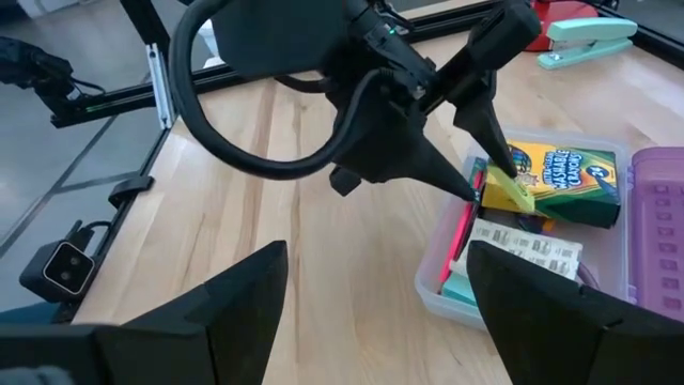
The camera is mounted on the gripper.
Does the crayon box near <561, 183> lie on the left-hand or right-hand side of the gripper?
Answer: right
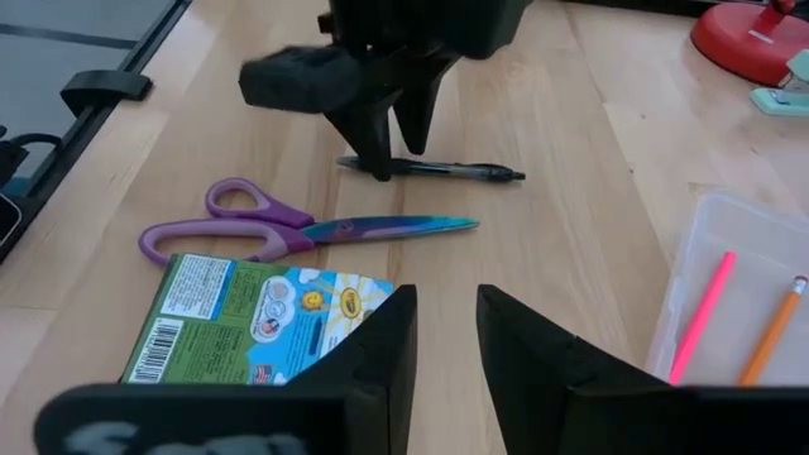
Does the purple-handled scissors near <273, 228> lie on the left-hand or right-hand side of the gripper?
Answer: left
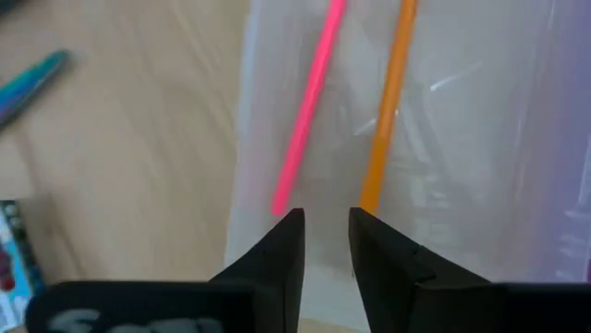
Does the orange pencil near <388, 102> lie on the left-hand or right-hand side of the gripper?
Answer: right
